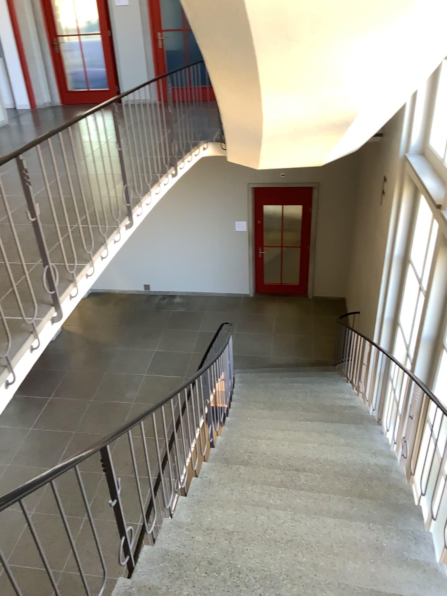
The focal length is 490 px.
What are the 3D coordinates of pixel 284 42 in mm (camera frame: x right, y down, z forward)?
(335, -1358, 2693)

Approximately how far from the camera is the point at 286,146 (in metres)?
4.87

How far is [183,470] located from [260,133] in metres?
2.90

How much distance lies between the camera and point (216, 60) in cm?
314

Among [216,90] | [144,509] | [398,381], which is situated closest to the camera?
[144,509]

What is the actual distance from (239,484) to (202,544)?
0.87 m

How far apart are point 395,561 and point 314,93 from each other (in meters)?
2.96

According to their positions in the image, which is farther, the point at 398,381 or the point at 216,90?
the point at 398,381

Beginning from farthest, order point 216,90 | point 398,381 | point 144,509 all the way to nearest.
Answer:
point 398,381
point 216,90
point 144,509

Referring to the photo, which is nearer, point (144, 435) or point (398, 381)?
point (144, 435)

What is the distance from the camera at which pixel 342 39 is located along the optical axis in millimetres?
2666

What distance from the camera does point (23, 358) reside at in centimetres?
262

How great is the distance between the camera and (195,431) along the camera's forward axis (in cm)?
378

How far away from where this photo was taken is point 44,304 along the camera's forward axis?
2.85 meters

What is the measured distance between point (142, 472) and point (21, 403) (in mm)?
741

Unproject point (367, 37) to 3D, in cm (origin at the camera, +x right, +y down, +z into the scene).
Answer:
(78, -136, 264)

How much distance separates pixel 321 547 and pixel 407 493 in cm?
111

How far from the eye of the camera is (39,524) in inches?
67.0

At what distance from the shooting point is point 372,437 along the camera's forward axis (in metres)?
4.81

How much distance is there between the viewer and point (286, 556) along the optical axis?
271 cm

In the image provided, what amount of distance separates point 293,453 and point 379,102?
2.91 m

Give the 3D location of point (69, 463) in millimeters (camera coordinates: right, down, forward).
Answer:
(-569, 641, 1846)
